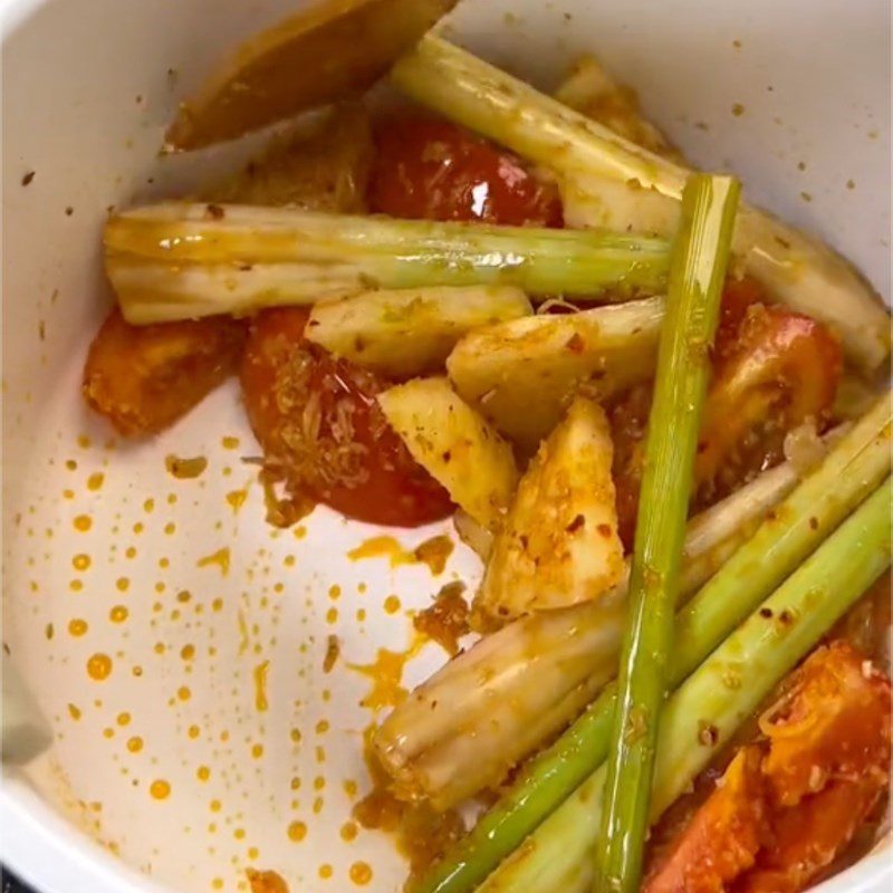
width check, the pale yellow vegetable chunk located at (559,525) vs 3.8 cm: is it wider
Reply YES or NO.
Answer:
NO
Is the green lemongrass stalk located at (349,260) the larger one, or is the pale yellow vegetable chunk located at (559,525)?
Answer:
the green lemongrass stalk
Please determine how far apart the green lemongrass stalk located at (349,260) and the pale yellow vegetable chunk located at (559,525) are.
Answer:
around 6.9 cm
